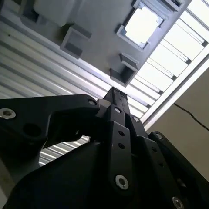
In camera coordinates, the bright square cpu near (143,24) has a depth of 0.269 m.
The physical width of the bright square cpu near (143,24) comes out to 0.043 m.
